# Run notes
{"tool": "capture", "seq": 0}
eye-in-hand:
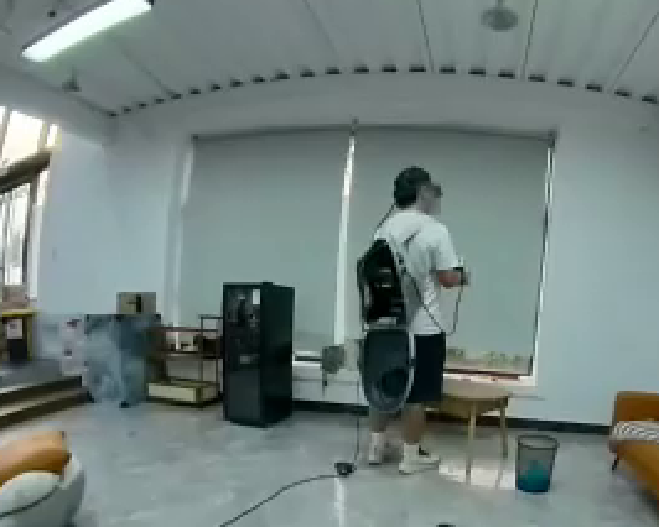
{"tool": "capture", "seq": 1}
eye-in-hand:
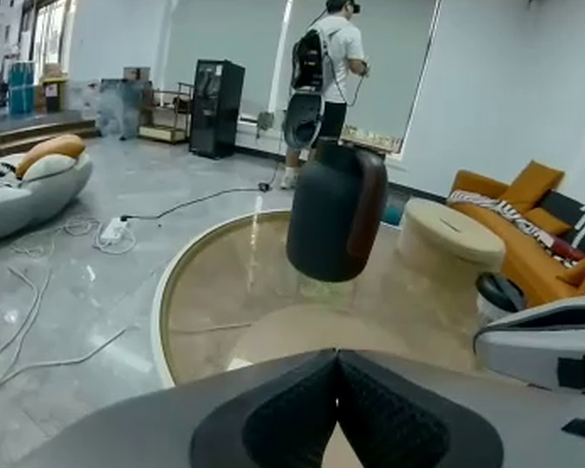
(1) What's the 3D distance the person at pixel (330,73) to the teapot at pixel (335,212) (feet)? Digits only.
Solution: 5.9
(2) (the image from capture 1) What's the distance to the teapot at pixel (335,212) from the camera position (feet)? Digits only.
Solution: 1.0
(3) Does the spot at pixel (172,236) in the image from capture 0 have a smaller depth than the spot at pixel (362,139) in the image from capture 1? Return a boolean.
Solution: False
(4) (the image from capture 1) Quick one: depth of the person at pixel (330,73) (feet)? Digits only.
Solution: 5.5
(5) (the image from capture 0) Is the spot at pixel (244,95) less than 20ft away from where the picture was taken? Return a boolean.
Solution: True
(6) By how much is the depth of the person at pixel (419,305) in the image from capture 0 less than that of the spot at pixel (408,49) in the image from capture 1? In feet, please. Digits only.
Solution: 1.5
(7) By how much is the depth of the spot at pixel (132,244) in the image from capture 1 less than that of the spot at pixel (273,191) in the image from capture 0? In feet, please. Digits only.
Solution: 9.0
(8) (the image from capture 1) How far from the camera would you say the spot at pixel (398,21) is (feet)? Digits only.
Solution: 7.4
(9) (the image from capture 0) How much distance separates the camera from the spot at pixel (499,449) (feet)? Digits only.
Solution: 7.0
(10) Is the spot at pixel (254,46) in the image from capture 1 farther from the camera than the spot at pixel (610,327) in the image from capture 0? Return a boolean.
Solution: True
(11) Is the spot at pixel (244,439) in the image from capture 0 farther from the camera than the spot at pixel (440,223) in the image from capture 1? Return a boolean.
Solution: True
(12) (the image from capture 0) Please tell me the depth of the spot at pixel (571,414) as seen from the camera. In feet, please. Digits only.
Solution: 7.9
